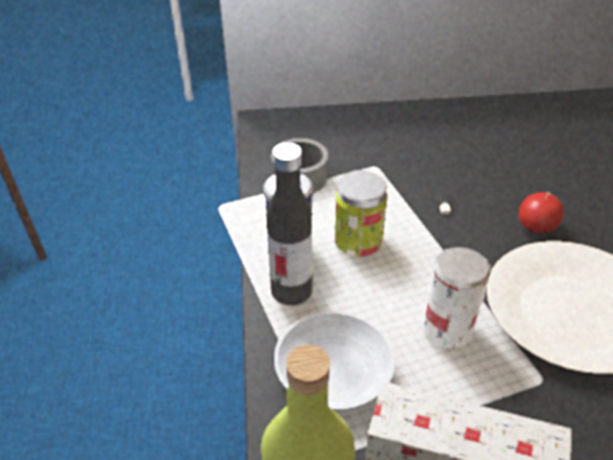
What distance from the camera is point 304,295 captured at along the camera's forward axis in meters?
0.848

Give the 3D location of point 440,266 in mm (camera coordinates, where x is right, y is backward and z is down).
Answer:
(155, -737, 44)

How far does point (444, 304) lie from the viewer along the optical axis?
0.745m

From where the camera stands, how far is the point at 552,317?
0.832m

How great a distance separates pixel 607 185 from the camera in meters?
1.044

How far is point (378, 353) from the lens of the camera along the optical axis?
77.1 centimetres

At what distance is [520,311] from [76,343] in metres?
1.266

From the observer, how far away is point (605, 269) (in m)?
0.882

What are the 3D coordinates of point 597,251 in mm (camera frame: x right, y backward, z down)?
(408, -896, 33)

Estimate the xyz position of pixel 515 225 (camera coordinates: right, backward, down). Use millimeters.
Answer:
(318, -973, -4)

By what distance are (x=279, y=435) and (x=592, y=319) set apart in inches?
21.20

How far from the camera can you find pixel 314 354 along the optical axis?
0.423 metres

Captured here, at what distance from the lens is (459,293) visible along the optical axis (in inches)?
28.50

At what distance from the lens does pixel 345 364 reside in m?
0.775
